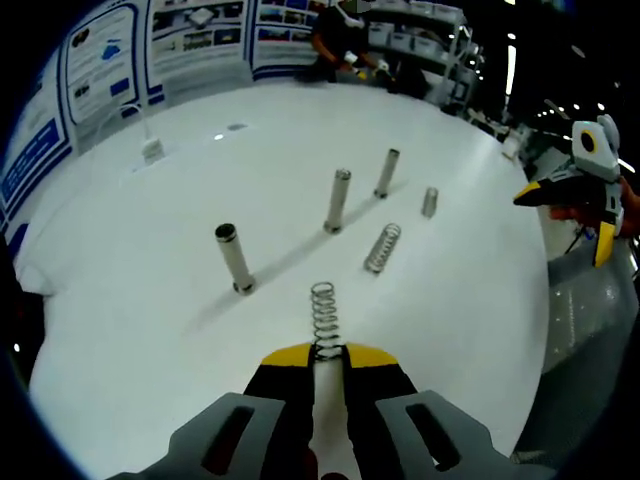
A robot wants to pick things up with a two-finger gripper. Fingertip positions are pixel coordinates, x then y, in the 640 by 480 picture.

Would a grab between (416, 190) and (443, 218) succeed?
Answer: No

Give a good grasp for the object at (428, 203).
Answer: [[415, 197], [442, 210]]

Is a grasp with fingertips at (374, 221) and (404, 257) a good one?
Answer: No

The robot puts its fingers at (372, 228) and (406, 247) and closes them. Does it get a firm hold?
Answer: Yes

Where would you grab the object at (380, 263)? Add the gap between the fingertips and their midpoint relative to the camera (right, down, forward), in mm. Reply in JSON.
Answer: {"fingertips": [[366, 226], [411, 250]], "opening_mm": 48, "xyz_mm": [60, -6, 188]}

